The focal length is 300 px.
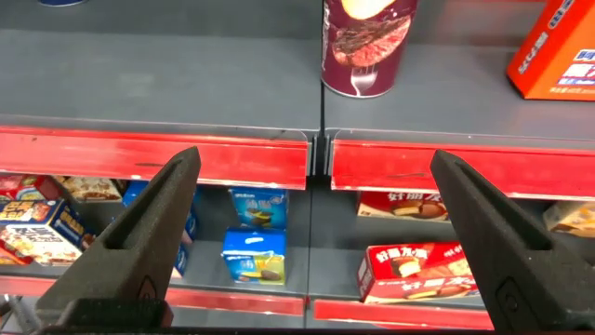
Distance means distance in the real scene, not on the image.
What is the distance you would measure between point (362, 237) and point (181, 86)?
1.517ft

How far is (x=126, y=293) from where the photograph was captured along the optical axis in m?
0.068

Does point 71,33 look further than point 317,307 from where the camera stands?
No

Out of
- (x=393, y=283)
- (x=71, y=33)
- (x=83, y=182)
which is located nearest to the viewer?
(x=71, y=33)

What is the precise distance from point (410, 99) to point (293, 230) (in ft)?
1.389

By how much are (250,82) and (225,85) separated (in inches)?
0.87

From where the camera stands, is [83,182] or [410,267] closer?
[410,267]

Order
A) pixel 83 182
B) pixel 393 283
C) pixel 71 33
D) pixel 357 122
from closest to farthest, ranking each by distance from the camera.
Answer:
pixel 357 122 → pixel 71 33 → pixel 393 283 → pixel 83 182

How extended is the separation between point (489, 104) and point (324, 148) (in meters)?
0.142

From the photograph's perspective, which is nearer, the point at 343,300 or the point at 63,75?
the point at 63,75

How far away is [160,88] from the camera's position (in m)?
0.268

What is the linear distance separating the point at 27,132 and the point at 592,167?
44.1 centimetres

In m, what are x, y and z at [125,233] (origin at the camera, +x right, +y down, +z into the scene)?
(-0.046, 0.018, 0.082)

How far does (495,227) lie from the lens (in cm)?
8.4

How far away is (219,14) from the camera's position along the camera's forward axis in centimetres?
34.9

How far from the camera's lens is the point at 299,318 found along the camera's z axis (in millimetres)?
595

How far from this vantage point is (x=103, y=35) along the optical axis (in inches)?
12.76

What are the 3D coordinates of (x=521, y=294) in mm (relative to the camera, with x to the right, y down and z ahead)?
(56, 31, 75)

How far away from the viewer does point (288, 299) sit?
55.3 cm

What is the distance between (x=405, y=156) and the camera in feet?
0.760

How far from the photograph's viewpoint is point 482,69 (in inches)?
11.03

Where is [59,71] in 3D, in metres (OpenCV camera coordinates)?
(-0.221, -0.091, 0.285)

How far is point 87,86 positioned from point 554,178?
395 mm
